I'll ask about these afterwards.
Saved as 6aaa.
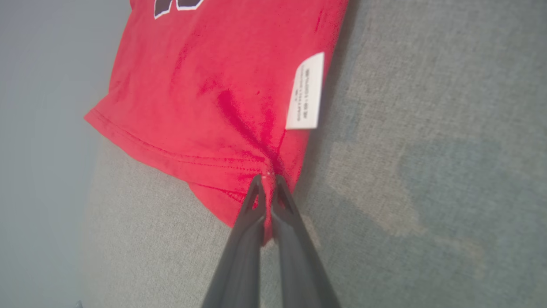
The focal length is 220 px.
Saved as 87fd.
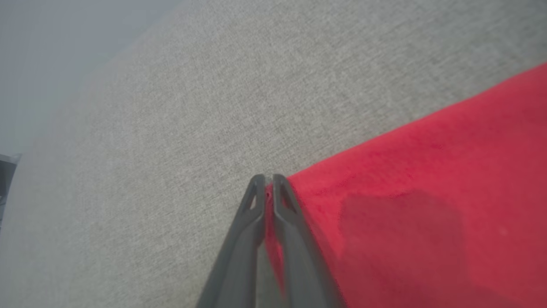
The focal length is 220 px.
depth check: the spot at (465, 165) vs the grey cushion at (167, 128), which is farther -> the grey cushion at (167, 128)
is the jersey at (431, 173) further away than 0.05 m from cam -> yep
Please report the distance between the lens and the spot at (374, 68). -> 0.096 m
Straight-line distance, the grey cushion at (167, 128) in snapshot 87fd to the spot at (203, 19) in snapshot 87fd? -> 0.091 m
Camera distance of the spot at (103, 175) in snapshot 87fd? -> 0.145 m
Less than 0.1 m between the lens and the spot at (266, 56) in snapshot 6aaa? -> nope
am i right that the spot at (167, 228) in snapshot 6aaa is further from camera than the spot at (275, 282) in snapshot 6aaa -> yep
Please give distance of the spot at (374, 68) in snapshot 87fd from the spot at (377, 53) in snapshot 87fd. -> 0.008 m
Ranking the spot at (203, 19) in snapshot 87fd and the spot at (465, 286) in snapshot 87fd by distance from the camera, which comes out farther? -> the spot at (203, 19) in snapshot 87fd
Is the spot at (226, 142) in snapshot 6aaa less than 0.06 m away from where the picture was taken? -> nope
